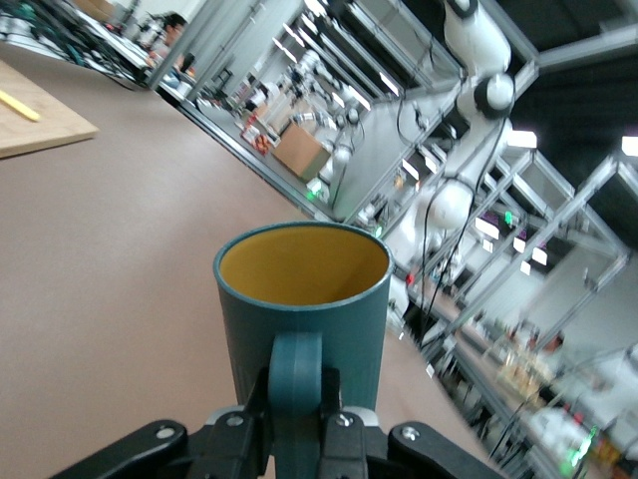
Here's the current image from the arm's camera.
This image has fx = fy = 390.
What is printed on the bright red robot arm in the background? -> The robot arm is white, not red.
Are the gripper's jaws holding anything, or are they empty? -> The gripper's jaws are closed around the handle of a mug.
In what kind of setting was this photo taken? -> A robotics lab or workshop
From the camera's point of view, is the spot at pixel (296,455) or the spot at pixel (83,94) farther away? -> The spot at pixel (83,94)
